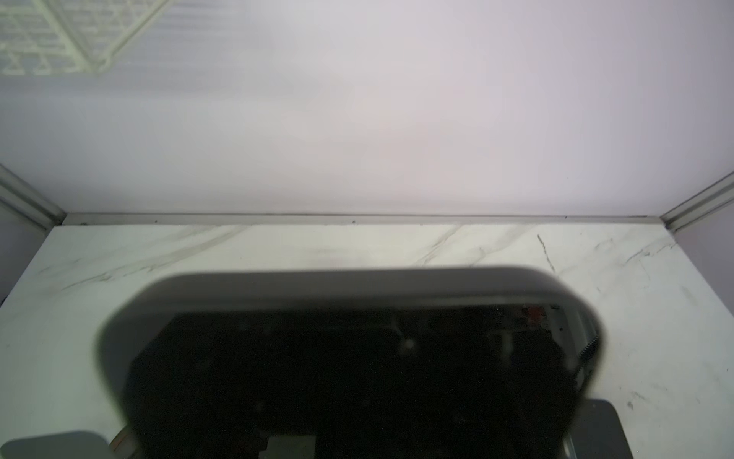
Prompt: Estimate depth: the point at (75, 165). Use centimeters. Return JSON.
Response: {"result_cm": 38.1}

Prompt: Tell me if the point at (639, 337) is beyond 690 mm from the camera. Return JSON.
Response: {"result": false}

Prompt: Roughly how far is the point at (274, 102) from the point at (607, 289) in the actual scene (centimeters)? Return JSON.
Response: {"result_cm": 58.0}

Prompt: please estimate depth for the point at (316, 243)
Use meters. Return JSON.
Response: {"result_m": 0.438}

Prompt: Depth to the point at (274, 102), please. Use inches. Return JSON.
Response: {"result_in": 12.5}

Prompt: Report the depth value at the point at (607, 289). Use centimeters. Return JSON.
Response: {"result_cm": 42.9}

